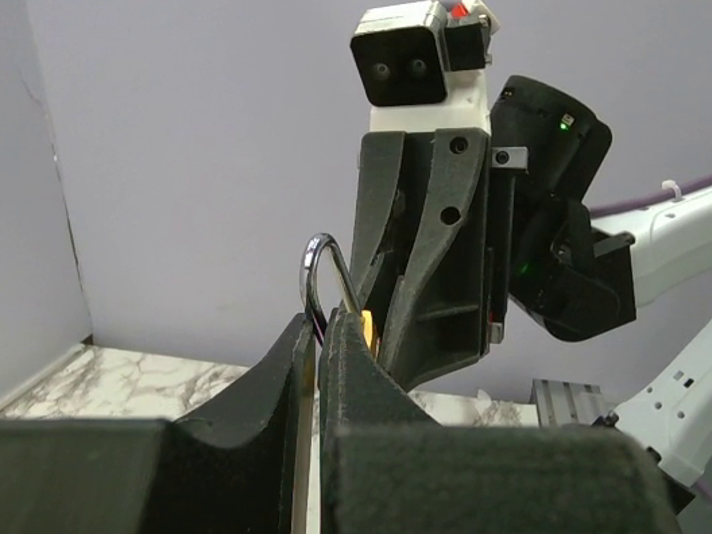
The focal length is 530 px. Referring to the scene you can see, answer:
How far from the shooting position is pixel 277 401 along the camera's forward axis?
0.276 feet

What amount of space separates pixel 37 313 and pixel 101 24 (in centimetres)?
44.0

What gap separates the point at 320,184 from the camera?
73.9 cm

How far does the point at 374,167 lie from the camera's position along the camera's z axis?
0.773 ft

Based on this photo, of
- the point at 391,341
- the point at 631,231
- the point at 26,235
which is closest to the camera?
the point at 391,341

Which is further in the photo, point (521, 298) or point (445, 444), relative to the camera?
point (521, 298)

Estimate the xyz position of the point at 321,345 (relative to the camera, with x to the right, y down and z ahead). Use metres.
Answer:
(-0.008, 0.018, 0.120)

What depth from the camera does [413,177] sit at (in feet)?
0.792

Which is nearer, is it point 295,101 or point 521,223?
point 521,223

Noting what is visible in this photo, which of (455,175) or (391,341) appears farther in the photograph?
(455,175)

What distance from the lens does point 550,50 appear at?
0.617m

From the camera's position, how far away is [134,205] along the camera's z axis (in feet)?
2.685

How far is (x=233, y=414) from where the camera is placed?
7.9 centimetres

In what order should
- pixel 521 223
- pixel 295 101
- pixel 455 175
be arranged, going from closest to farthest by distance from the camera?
pixel 455 175 → pixel 521 223 → pixel 295 101

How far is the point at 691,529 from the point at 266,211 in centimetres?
63.2

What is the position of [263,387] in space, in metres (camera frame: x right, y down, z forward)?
(-0.016, 0.021, 0.091)

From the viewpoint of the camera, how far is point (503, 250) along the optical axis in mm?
241

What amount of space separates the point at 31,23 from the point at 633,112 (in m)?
0.823

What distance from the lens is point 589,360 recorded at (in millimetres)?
749

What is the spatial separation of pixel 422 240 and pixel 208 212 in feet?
2.104

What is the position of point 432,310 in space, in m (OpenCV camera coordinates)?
(0.030, 0.017, 0.207)

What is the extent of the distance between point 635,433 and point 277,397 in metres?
0.441

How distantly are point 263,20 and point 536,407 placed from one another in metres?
0.632
